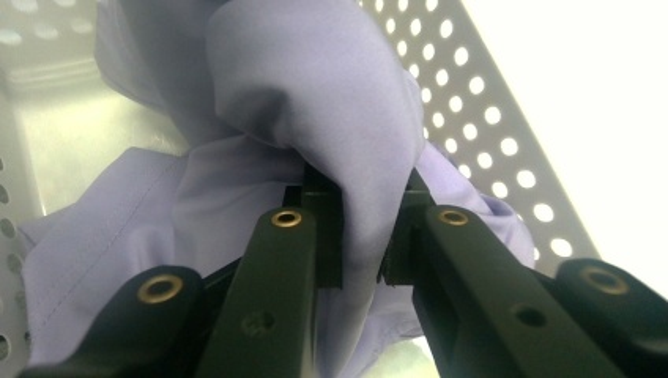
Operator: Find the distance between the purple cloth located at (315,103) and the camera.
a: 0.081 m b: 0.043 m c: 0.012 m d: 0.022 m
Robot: a
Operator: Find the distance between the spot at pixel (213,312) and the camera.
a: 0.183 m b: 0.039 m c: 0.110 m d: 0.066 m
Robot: d
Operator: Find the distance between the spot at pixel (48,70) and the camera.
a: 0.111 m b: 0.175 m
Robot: b
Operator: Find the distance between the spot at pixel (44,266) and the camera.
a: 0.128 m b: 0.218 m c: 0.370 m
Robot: a
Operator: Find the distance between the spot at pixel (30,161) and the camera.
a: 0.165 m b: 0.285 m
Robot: a
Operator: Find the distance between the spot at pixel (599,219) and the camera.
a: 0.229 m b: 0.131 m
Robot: a
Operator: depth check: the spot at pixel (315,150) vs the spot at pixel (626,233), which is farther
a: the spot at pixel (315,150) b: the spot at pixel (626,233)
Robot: b
